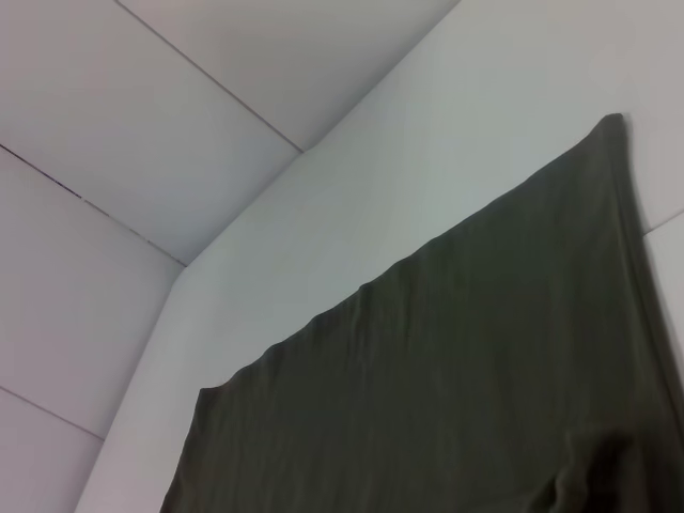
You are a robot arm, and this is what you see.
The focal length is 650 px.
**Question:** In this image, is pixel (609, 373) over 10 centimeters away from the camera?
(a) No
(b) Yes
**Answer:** b

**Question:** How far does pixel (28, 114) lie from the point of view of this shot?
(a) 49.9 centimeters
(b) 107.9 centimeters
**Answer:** b

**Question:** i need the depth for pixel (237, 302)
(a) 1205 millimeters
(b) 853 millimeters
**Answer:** b

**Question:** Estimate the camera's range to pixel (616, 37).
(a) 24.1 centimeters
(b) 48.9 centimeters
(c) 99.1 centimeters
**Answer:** b

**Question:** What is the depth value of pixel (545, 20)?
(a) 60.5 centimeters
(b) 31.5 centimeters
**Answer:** a

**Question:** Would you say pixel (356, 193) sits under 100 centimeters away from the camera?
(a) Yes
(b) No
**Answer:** a

